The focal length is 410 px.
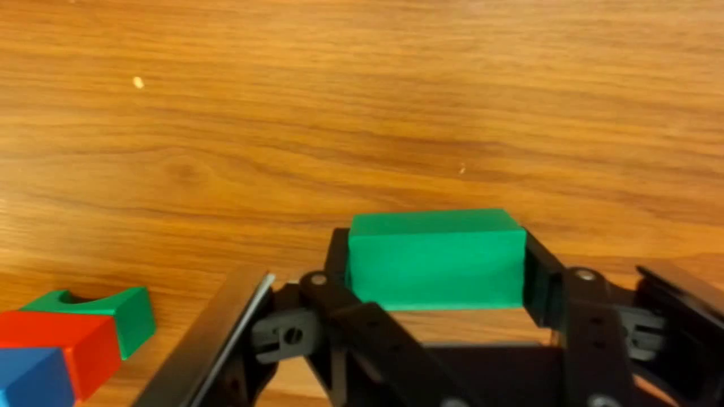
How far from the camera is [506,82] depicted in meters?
0.206

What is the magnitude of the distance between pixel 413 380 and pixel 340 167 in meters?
0.160

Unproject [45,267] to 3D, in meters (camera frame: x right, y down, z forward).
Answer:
(-0.199, 0.039, 0.261)

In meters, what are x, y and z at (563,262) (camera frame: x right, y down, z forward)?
(0.108, 0.031, 0.222)

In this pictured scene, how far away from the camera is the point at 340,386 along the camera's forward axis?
102 millimetres

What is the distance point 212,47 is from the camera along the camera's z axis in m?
0.217

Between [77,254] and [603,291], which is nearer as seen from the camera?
[603,291]

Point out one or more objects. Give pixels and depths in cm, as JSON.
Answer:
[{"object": "green block", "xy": [435, 274], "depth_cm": 14.8}]

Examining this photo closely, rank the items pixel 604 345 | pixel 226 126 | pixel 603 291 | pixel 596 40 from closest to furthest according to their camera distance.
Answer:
1. pixel 604 345
2. pixel 603 291
3. pixel 596 40
4. pixel 226 126

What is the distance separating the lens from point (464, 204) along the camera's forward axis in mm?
221

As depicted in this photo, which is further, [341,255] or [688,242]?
[688,242]

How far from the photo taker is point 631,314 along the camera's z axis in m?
0.113

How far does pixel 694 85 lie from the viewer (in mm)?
196

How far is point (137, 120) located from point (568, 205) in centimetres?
23.8

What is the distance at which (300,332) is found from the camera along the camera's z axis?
116 millimetres

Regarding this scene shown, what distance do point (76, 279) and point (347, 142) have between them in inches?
7.57

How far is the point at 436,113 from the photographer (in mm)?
212

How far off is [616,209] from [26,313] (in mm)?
310
